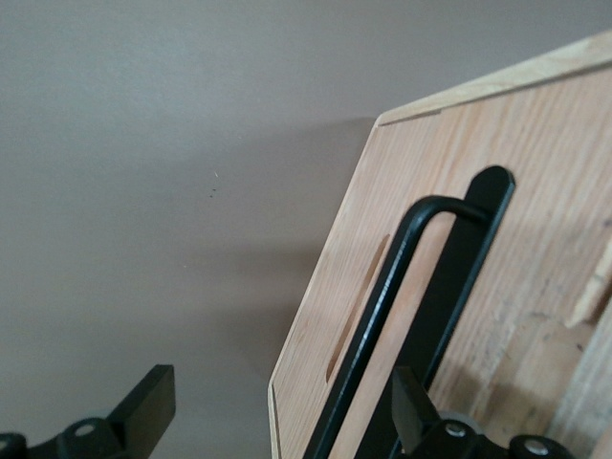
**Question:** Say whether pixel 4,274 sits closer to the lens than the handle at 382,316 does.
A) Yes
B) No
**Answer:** B

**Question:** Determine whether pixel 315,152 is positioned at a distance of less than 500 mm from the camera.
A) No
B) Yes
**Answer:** B

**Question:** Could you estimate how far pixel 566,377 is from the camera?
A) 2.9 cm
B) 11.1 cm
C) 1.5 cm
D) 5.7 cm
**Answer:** B

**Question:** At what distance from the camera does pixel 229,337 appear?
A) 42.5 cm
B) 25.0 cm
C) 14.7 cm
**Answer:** A

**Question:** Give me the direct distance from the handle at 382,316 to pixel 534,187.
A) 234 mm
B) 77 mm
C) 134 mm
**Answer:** B

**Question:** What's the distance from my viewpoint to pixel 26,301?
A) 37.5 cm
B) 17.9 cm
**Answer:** A

